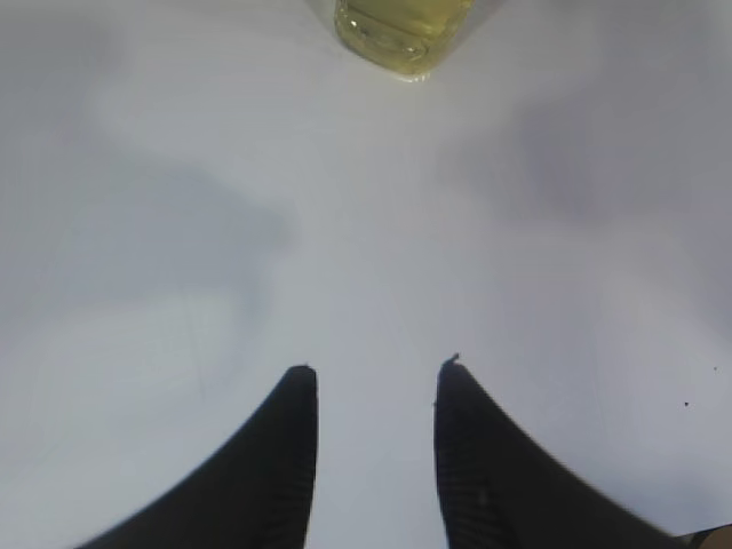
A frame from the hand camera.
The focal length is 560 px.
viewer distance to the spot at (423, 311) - 298 mm
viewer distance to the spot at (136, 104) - 286 mm
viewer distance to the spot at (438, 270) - 300 mm
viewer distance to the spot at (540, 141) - 309 mm
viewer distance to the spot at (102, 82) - 285 mm
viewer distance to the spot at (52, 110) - 282 mm
